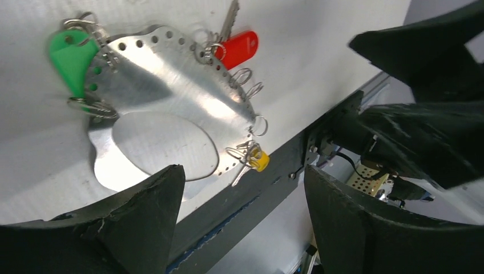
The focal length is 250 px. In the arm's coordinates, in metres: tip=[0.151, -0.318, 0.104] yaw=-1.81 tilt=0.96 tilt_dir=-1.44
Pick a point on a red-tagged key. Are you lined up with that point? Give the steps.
Red-tagged key: pixel (241, 45)
Going straight down, the gripper lands at: (168, 133)
Error right in the picture ≈ 0.074 m
Error up in the picture ≈ 0.052 m
Picture right, in the arm's axes = (cos(yaw), sin(yaw)) = (cos(-1.81), sin(-1.81)) = (-0.237, -0.972)
Picture up, in the arm's axes = (-sin(yaw), cos(yaw)) = (0.972, -0.237)
Move = error right × picture right + error up × picture up = 0.074 × (-0.237, -0.972) + 0.052 × (0.972, -0.237) = (0.033, -0.084) m
New position = tip + move = (0.151, -0.318) + (0.033, -0.084) = (0.184, -0.402) m
Length of the move = √(0.033² + (-0.084)²) = 0.090 m
Lined up (within 0.02 m)? 0.090 ≥ 0.02, so no
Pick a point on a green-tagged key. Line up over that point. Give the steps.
Green-tagged key: pixel (71, 56)
Going straight down, the gripper lands at: (168, 133)
Error right in the picture ≈ -0.045 m
Error up in the picture ≈ 0.066 m
Picture right, in the arm's axes = (cos(yaw), sin(yaw)) = (cos(-1.81), sin(-1.81)) = (-0.237, -0.972)
Picture up, in the arm's axes = (-sin(yaw), cos(yaw)) = (0.972, -0.237)
Move = error right × picture right + error up × picture up = -0.045 × (-0.237, -0.972) + 0.066 × (0.972, -0.237) = (0.075, 0.028) m
New position = tip + move = (0.151, -0.318) + (0.075, 0.028) = (0.226, -0.290) m
Length of the move = √(0.075² + 0.028²) = 0.080 m
Lined up before the move (within 0.02 m)? 0.080 ≥ 0.02, so no
